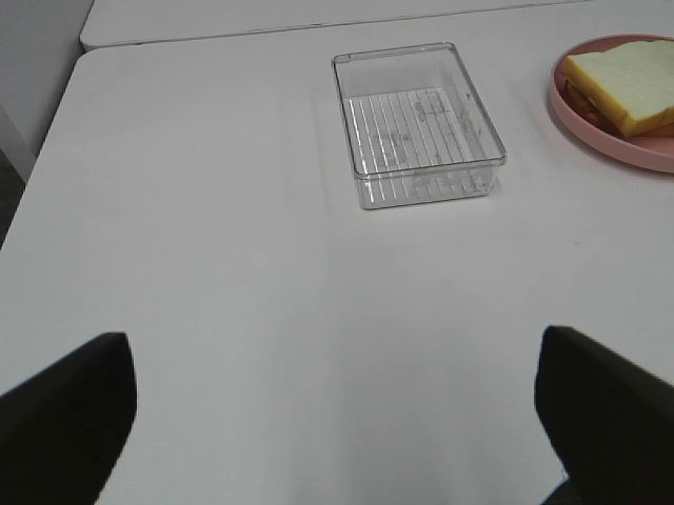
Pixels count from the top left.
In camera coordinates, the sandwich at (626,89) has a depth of 0.52 m.
